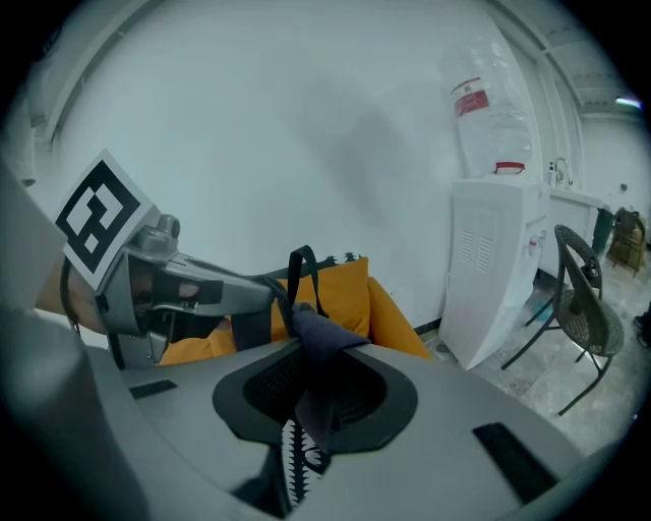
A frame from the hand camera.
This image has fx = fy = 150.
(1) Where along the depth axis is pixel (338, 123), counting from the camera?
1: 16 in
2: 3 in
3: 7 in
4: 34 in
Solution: 1
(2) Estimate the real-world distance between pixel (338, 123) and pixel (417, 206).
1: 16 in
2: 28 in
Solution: 1
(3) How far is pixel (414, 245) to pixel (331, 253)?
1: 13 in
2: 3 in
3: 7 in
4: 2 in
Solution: 1
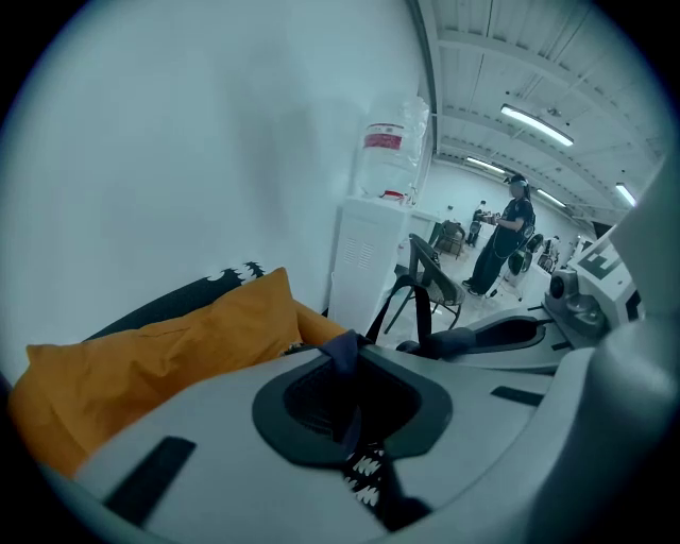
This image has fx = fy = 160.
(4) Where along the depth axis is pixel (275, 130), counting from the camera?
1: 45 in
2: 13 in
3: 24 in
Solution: 2
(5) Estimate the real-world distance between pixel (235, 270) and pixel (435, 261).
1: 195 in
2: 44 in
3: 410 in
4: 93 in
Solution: 2
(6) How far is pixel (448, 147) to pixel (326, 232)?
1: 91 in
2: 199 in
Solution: 2
